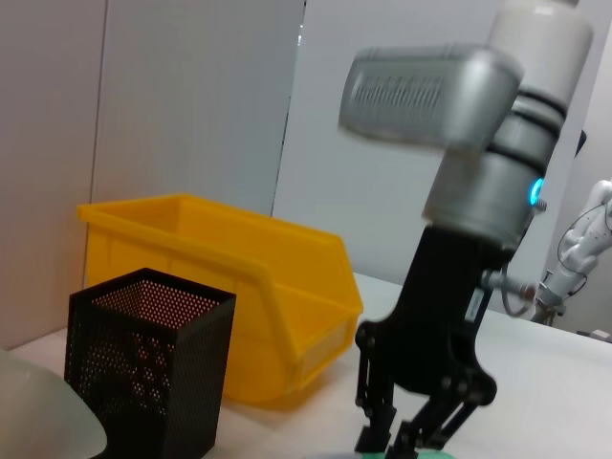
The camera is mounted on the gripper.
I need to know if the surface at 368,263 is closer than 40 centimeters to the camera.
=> nope
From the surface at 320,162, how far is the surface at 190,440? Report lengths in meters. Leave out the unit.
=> 0.559
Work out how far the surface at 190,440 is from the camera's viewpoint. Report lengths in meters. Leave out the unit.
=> 0.360
